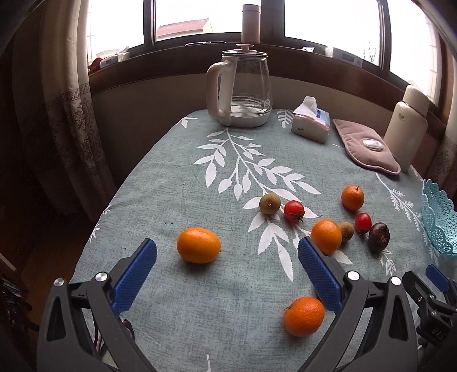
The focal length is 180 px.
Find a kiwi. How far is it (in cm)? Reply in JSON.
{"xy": [270, 202], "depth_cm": 20.9}
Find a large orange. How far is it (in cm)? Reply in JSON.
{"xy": [199, 245], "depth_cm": 15.7}
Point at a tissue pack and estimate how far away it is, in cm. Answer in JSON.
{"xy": [311, 122], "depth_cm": 34.9}
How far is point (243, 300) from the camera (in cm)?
14.2
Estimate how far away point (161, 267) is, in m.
0.16
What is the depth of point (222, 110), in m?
0.38
